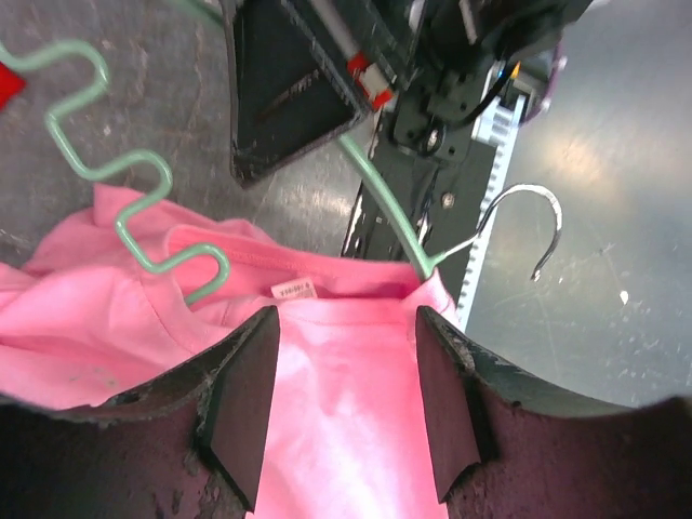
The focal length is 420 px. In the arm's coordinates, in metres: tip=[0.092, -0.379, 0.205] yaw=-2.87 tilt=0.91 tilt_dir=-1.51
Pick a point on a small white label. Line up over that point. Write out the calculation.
Small white label: pixel (298, 289)
Going straight down, the gripper lands at: (304, 294)
Gap right in the image ~ 0.000 m
Gap up in the image ~ 0.001 m
Image right, in the arm's axes = (cos(yaw), sin(yaw)) = (cos(-2.87), sin(-2.87)) = (-0.963, -0.268)
Image up, in the arm's axes = (-sin(yaw), cos(yaw)) = (0.268, -0.963)
Move = gap right * image right + gap up * image up = 0.000 * (-0.963, -0.268) + 0.001 * (0.268, -0.963) = (0.000, -0.001) m
Goal = tip + move = (0.092, -0.379) + (0.000, -0.001) = (0.092, -0.380) m
Distance to move = sqrt(0.000**2 + (-0.001)**2) = 0.001 m
Already lined up (within 0.02 m)? 0.001 < 0.02, so yes
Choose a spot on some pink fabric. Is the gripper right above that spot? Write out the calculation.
Pink fabric: pixel (92, 324)
Going straight down, the gripper lands at: (304, 294)
Gap right in the image ~ -0.108 m
Gap up in the image ~ -0.014 m
Image right, in the arm's axes = (cos(yaw), sin(yaw)) = (cos(-2.87), sin(-2.87)) = (-0.963, -0.268)
Image up, in the arm's axes = (-sin(yaw), cos(yaw)) = (0.268, -0.963)
Move = gap right * image right + gap up * image up = -0.108 * (-0.963, -0.268) + (-0.014) * (0.268, -0.963) = (0.100, 0.042) m
Goal = tip + move = (0.092, -0.379) + (0.100, 0.042) = (0.192, -0.337) m
Distance to move = sqrt(0.100**2 + 0.042**2) = 0.108 m
Lined up (within 0.02 m)? 0.108 >= 0.02, so no
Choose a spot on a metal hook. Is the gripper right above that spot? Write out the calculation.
Metal hook: pixel (517, 188)
Going straight down, the gripper lands at: (304, 294)
Gap right in the image ~ 0.212 m
Gap up in the image ~ 0.084 m
Image right, in the arm's axes = (cos(yaw), sin(yaw)) = (cos(-2.87), sin(-2.87)) = (-0.963, -0.268)
Image up, in the arm's axes = (-sin(yaw), cos(yaw)) = (0.268, -0.963)
Move = gap right * image right + gap up * image up = 0.212 * (-0.963, -0.268) + 0.084 * (0.268, -0.963) = (-0.182, -0.138) m
Goal = tip + move = (0.092, -0.379) + (-0.182, -0.138) = (-0.090, -0.517) m
Distance to move = sqrt((-0.182)**2 + (-0.138)**2) = 0.228 m
Lined up (within 0.02 m)? 0.228 >= 0.02, so no
